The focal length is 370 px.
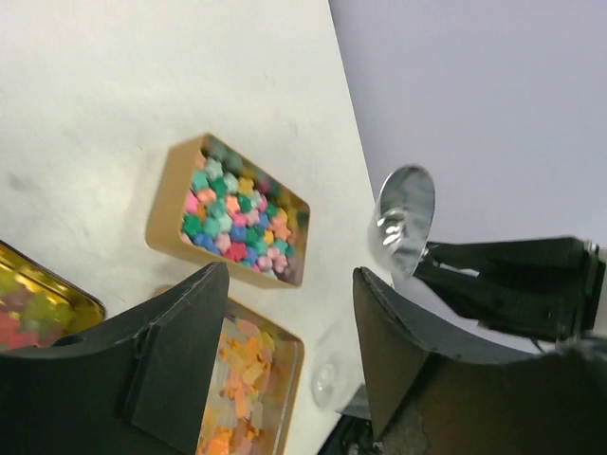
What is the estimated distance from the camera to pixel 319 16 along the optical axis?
67.8 centimetres

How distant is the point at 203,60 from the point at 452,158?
1.667 ft

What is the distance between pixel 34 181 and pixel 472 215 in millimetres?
717

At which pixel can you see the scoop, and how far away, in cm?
(406, 216), 24.7 cm

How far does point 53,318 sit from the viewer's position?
0.27 m

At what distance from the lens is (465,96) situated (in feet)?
2.22

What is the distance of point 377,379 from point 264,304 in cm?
38.1

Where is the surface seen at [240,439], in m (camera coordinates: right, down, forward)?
(-0.066, 0.223, 0.397)

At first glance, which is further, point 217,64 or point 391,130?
point 391,130

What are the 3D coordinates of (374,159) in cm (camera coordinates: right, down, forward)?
(15.7, -15.6, 80.8)

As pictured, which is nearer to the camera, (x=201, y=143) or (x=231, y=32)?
(x=201, y=143)

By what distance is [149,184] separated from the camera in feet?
1.17

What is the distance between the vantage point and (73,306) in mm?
271

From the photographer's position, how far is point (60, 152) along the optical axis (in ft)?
0.96

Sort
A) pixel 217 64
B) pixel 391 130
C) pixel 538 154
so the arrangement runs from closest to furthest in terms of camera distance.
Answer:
pixel 217 64, pixel 538 154, pixel 391 130

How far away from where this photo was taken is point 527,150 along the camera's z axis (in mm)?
652

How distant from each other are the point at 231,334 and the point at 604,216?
64.8cm

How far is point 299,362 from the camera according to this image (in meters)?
0.43
